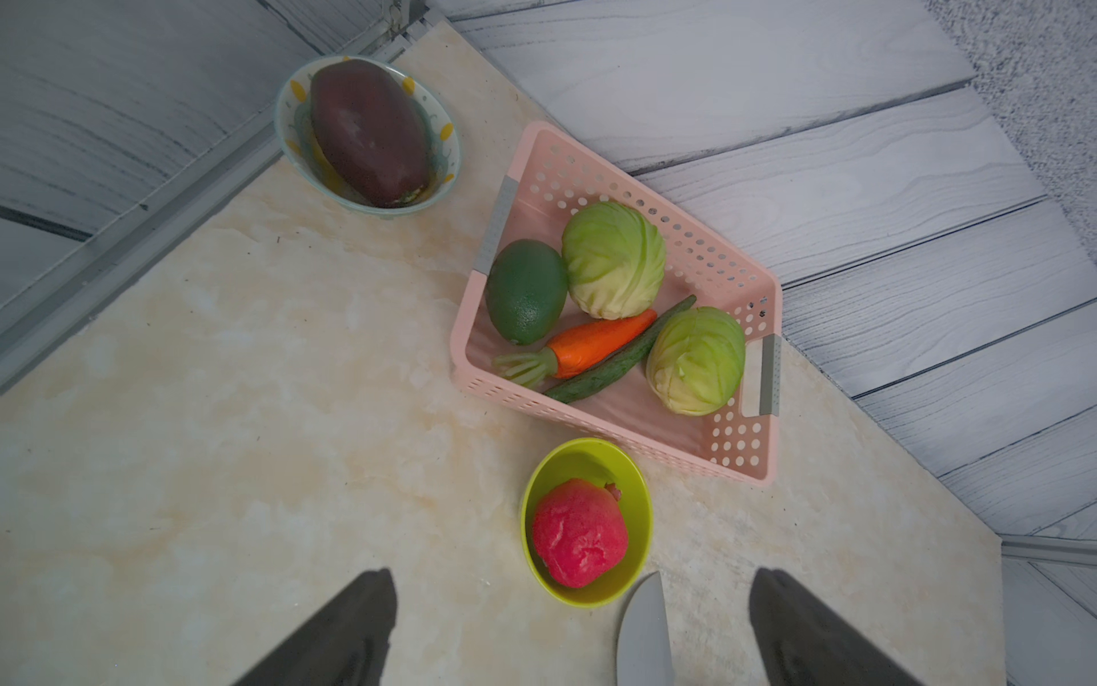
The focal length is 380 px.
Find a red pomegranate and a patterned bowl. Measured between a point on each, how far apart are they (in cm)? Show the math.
Red pomegranate: pixel (580, 534), depth: about 25.7 cm
Patterned bowl: pixel (295, 103), depth: about 26.1 cm
Offset in the image plane: about 33.5 cm
Depth offset = 26.1 - 25.7 = 0.4 cm
Distance = sqrt(offset in the image plane^2 + depth offset^2) = sqrt(33.5^2 + 0.4^2) = 33.5 cm
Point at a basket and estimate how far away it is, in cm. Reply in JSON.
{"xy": [557, 177], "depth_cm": 34.2}
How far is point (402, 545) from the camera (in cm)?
27.1
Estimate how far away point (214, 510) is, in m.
0.233
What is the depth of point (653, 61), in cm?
36.2
